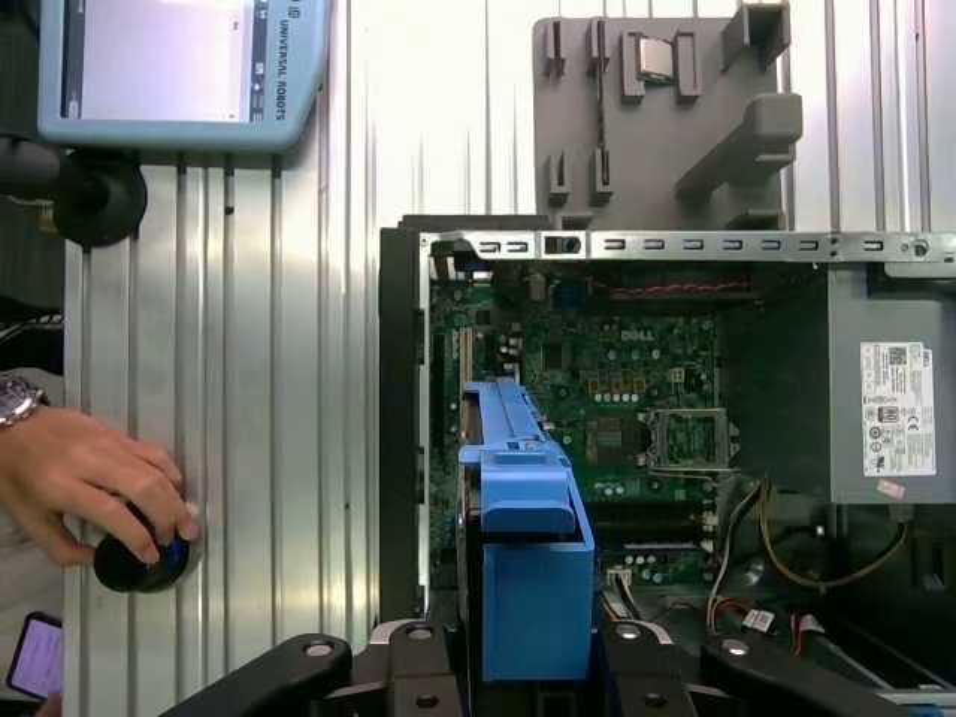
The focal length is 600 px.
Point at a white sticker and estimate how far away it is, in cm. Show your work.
Position in the image: (894, 369)
Endpoints: (895, 342), (899, 474)
Span in the image = √((899 - 895)² + (474 - 342)²) = 132 px
Real span ≈ 7.7 cm
Depth = focal length × real span / span in the image = 600 × 7.7 / 132 = 35.0 cm
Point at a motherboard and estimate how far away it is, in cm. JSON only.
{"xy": [619, 377], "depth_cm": 48.0}
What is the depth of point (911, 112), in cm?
51.3
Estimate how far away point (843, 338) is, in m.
0.342
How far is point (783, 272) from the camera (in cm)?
35.9
